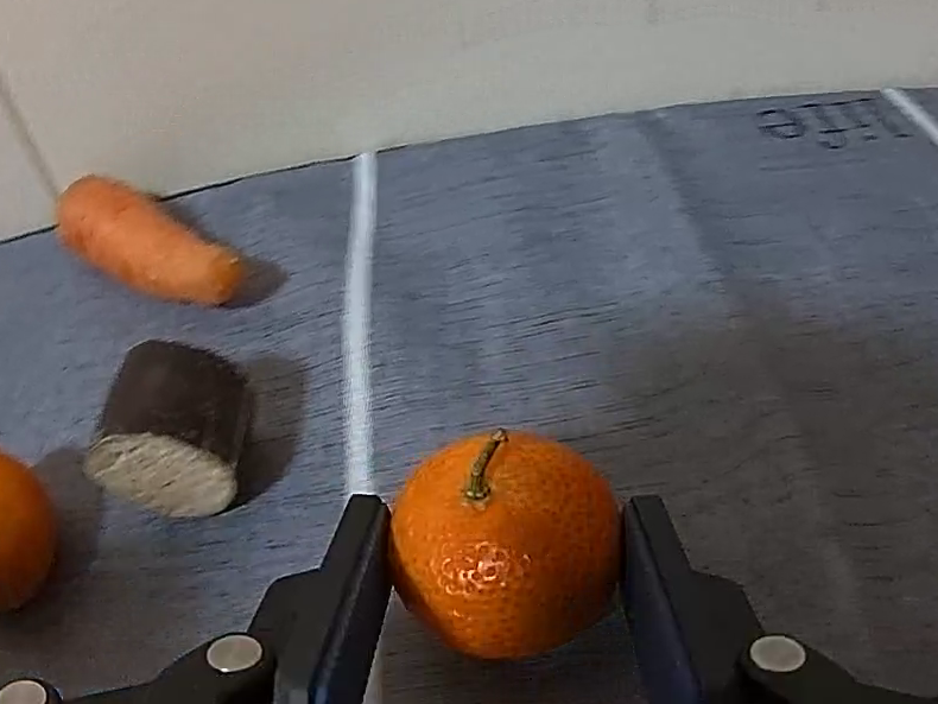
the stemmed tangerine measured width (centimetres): 3.6
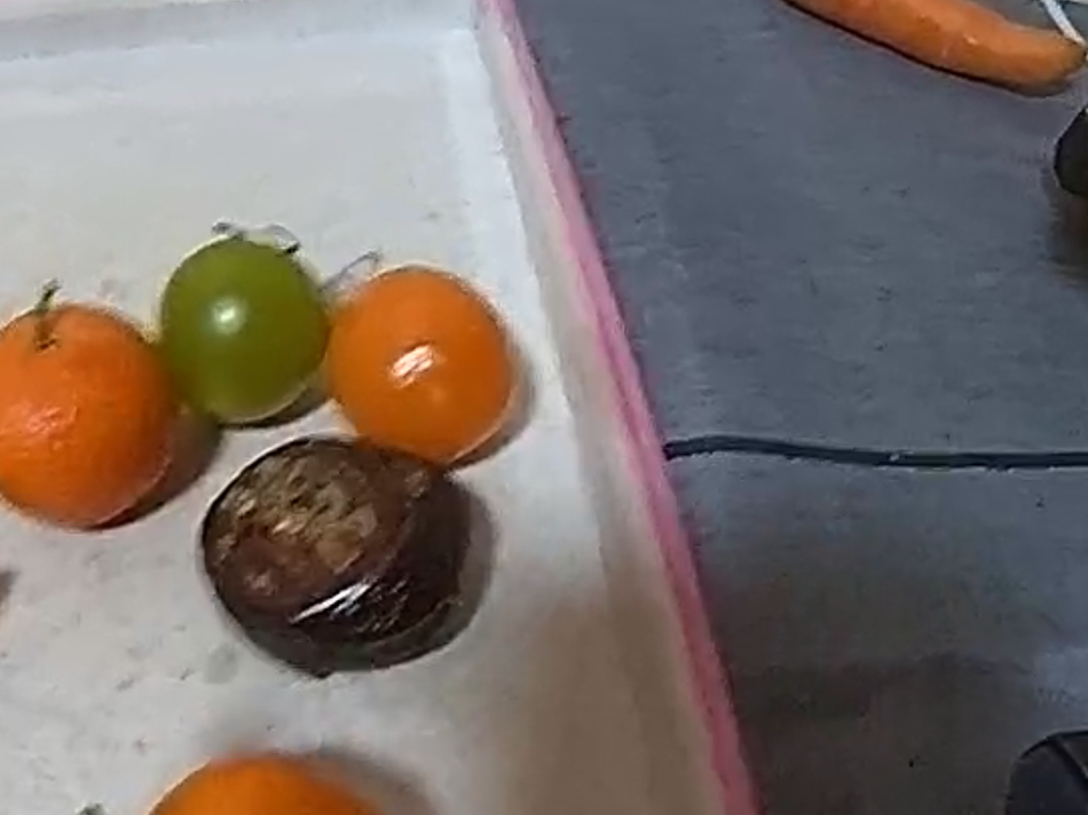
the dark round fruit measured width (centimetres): 4.3
